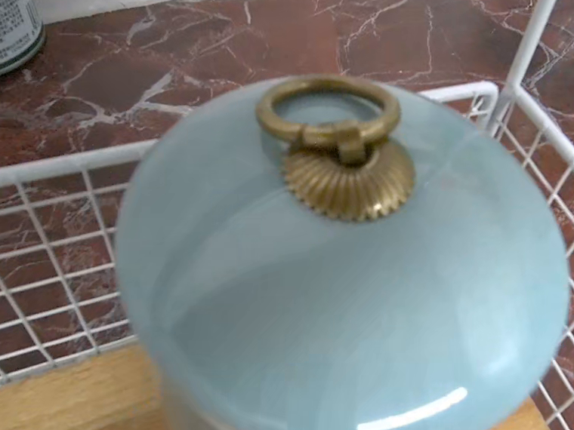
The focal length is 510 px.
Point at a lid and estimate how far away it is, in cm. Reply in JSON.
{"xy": [356, 341], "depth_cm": 6.8}
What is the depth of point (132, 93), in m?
0.250
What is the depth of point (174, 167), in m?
0.086
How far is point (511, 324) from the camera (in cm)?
7.3
